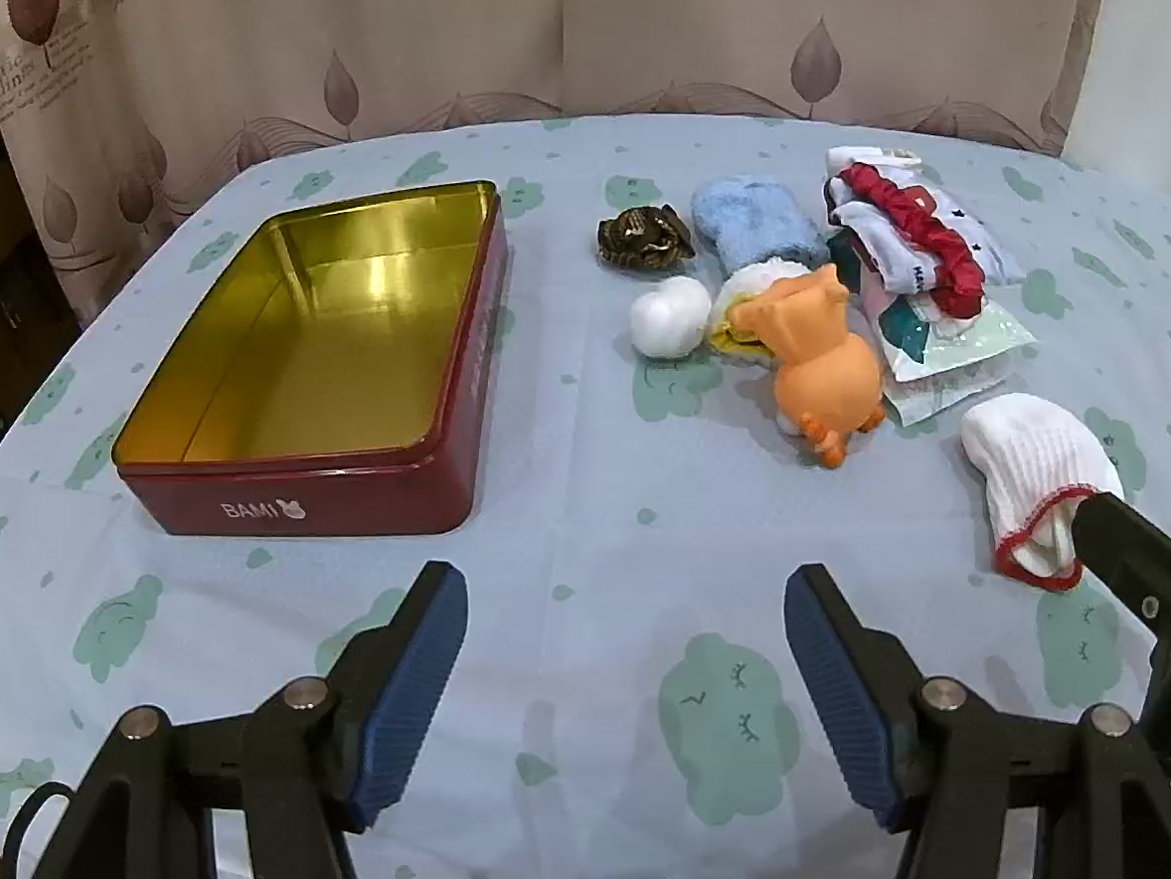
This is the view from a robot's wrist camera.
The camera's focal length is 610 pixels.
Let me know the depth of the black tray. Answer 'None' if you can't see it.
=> None
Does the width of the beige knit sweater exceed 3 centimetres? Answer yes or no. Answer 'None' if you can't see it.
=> None
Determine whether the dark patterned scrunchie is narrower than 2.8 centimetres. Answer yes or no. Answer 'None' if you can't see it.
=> no
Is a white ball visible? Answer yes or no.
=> yes
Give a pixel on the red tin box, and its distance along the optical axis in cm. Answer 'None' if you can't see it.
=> (317,367), 32.6 centimetres
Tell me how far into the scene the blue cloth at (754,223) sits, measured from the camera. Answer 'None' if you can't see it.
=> 36.2 centimetres
